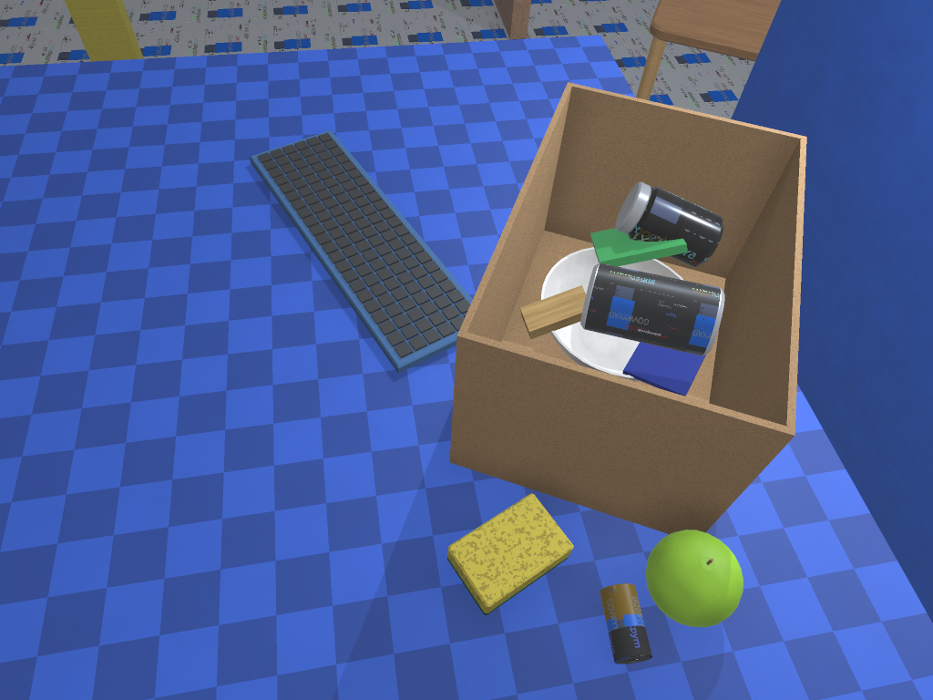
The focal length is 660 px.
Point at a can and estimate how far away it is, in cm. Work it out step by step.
Location: (652, 309)
Edges: (586, 294), (719, 323)
Apparent size = sqrt((719 - 586)^2 + (323 - 294)^2) = 136 px
True size: about 12.1 cm
Distance from the camera = focal length * true size / apparent size = 660 * 12.1 / 136 = 58.7 cm
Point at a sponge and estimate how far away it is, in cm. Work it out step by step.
Location: (508, 553)
Edges: (463, 583), (554, 522)
Apparent size = sqrt((554 - 463)^2 + (583 - 522)^2) = 110 px
True size: about 10.3 cm
Distance from the camera = focal length * true size / apparent size = 660 * 10.3 / 110 = 61.8 cm
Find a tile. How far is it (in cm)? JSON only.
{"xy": [631, 250], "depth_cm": 72.8}
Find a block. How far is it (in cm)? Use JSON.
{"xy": [554, 312], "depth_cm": 68.3}
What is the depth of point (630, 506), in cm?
64.3
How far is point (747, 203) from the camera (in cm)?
77.5
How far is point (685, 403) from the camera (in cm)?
49.3
